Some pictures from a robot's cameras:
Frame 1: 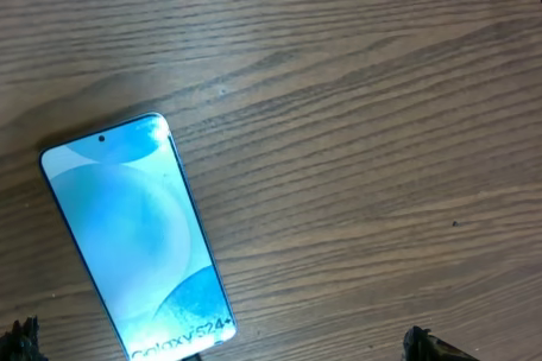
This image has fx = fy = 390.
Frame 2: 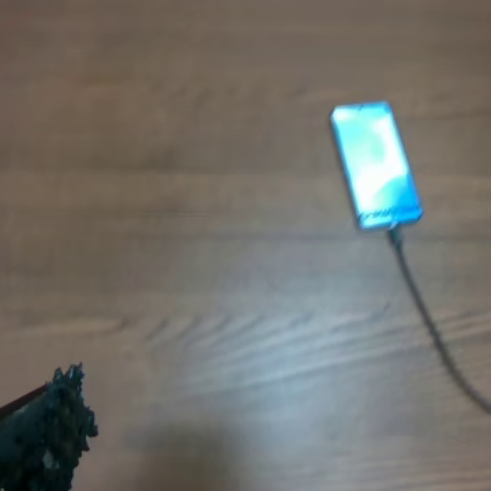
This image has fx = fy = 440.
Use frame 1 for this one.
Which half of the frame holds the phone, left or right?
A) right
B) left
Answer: B) left
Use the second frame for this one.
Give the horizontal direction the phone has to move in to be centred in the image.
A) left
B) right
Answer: A) left
